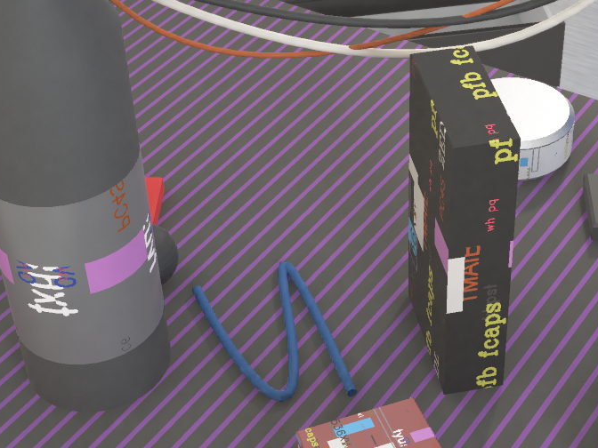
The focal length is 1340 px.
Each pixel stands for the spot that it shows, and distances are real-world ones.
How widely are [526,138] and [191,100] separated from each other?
266mm

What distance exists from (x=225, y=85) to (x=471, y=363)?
1.196 ft

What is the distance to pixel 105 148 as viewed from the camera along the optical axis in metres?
0.68

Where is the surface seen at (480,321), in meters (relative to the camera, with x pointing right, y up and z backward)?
(0.101, -0.054, -0.747)

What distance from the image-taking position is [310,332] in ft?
2.71

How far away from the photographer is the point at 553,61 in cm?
206.8

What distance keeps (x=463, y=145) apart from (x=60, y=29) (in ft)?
0.67

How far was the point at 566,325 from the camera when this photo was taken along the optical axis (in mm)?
820

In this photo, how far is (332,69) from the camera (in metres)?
1.05

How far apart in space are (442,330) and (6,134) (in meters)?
0.27

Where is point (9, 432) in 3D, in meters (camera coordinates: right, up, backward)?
(-0.168, -0.121, -0.775)

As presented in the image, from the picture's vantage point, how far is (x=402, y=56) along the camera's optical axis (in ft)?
2.70

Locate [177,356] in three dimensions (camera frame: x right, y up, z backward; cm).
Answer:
(-7.4, -8.1, -81.5)

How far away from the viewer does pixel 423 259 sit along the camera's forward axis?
782mm

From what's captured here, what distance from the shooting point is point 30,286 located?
2.381ft

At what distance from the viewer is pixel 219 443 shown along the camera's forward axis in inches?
29.97
